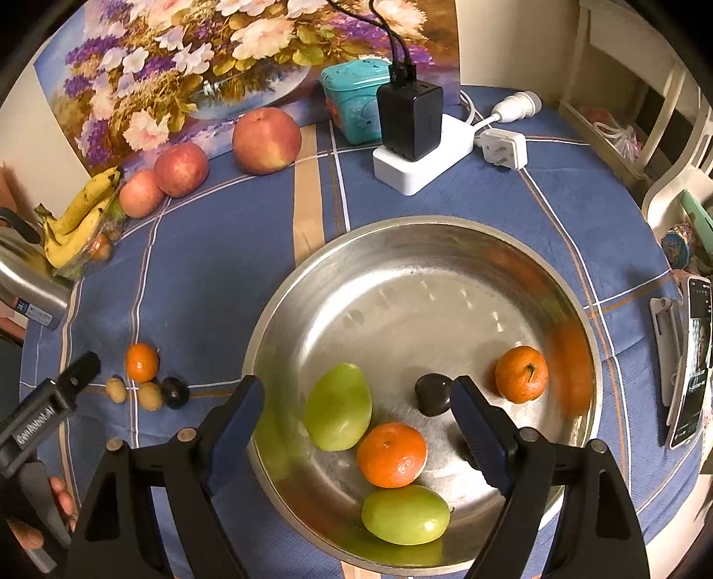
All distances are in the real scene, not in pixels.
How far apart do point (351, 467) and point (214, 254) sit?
0.22 metres

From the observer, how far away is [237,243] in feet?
0.76

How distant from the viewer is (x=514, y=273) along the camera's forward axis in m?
0.17

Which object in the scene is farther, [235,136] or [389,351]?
[235,136]

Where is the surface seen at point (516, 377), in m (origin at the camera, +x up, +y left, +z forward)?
(-0.042, -0.094, 0.136)

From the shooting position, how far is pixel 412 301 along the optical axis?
0.19m

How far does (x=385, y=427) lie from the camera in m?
0.14

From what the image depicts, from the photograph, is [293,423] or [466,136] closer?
[293,423]

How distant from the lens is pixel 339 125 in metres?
0.26

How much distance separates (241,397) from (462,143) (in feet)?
0.93

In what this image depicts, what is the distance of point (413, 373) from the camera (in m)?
0.17

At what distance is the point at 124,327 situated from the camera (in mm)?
224

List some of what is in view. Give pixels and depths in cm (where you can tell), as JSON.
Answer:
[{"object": "steel bowl", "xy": [401, 250], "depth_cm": 18.8}, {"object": "dark plum", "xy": [431, 394], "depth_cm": 14.8}, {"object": "phone", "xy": [689, 365]}]

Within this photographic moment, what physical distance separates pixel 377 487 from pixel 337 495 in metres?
0.03

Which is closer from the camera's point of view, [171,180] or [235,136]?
[235,136]

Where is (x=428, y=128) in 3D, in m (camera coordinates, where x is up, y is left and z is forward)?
(0.143, -0.060, 0.182)

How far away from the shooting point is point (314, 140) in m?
0.28

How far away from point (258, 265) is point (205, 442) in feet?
0.57
